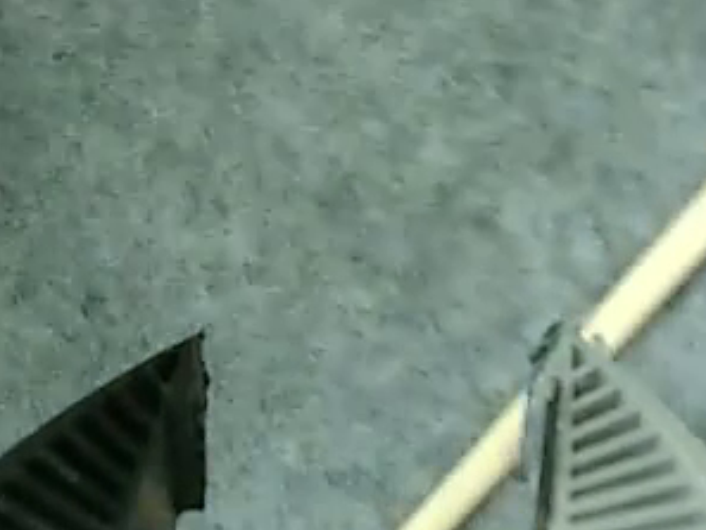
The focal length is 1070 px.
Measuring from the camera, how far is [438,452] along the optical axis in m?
0.166

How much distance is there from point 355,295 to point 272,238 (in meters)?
0.016

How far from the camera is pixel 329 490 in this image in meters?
0.174

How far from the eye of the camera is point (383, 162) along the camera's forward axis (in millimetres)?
161

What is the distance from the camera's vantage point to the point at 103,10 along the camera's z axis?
0.579ft

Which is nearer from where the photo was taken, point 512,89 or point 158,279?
point 512,89

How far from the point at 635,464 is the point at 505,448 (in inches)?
2.19

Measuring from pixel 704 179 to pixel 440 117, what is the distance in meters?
0.036

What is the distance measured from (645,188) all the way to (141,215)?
0.082 m

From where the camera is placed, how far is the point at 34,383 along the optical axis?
19.6 cm

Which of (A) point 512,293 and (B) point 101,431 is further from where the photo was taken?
(A) point 512,293

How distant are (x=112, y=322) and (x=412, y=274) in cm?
5.7

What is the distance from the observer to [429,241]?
0.160 meters

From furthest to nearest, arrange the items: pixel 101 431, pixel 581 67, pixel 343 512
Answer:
pixel 343 512
pixel 581 67
pixel 101 431

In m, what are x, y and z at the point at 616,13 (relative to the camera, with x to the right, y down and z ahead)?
(0.035, -0.033, 0.144)

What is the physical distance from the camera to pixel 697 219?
14.5 cm

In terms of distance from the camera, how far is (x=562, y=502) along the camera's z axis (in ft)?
0.330

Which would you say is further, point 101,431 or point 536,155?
point 536,155

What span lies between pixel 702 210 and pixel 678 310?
1.4 cm

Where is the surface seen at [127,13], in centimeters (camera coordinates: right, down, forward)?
(-3.8, -4.2, 17.5)

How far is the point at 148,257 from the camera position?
0.594 ft

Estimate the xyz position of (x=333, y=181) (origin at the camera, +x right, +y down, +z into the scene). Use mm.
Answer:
(-3, -13, 165)

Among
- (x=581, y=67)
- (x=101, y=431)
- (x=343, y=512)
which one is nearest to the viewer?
(x=101, y=431)
